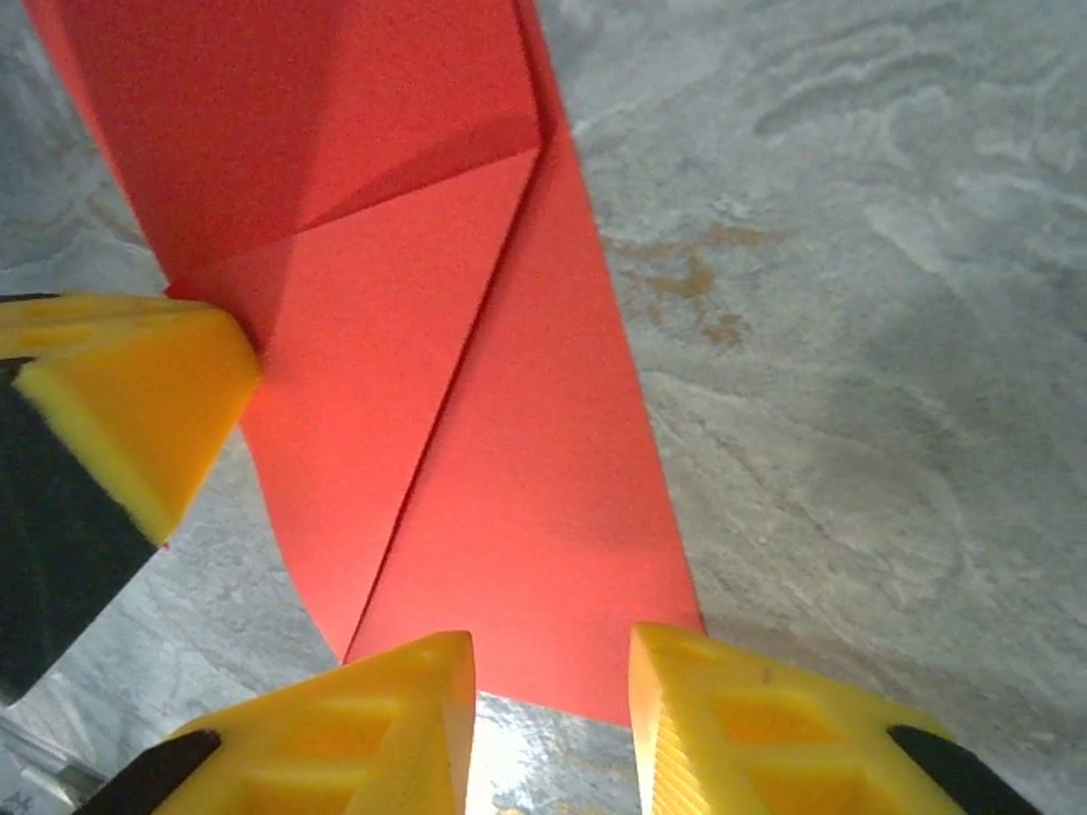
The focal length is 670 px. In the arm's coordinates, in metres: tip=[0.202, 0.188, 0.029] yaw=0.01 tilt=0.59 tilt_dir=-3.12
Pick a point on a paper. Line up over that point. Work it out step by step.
Paper: at (386, 216)
Where the gripper would land: (610, 591)
Error right in the image ≈ -0.036 m
Error up in the image ≈ 0.055 m
Image right, in the arm's axes = (cos(yaw), sin(yaw)) = (cos(0.01), sin(0.01)) = (1.000, 0.010)
Image up, in the arm's axes = (-sin(yaw), cos(yaw)) = (-0.010, 1.000)
Move = error right * image right + error up * image up = -0.036 * (1.000, 0.010) + 0.055 * (-0.010, 1.000) = (-0.037, 0.055) m
Target = tip + move = (0.202, 0.188) + (-0.037, 0.055) = (0.165, 0.243) m
Length of the move = sqrt((-0.037)^2 + 0.055^2) = 0.066 m
Already lined up (within 0.02 m)? 0.066 >= 0.02, so no
